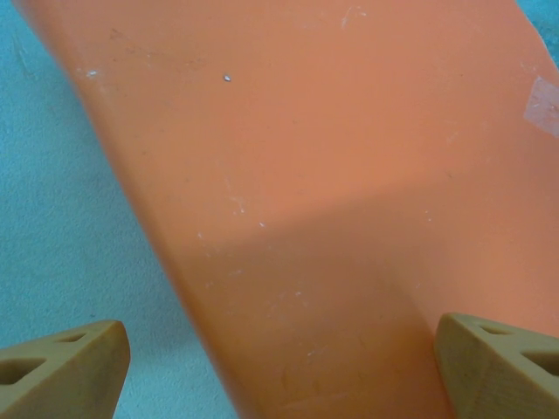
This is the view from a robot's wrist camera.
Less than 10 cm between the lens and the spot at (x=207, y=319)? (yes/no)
yes
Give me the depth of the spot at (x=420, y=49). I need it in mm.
roughly 115 mm
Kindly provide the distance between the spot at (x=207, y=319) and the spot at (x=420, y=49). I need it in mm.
roughly 110 mm
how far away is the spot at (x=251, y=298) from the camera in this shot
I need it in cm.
roughly 8.7 cm
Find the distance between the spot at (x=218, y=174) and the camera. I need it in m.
roughly 0.092 m
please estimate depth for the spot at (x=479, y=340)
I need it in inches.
roughly 2.9 in
